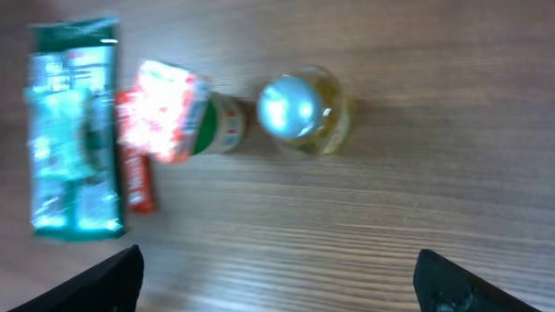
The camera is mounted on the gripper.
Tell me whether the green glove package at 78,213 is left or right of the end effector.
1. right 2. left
2

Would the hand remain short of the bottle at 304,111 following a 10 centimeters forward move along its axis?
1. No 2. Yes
1

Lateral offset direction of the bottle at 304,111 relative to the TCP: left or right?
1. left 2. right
2

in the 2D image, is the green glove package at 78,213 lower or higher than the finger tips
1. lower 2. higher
2

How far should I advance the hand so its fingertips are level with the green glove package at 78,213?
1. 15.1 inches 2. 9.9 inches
2

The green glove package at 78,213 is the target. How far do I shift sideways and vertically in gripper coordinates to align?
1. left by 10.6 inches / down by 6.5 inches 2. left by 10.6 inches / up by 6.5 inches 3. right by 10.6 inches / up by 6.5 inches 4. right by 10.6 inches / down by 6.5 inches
1

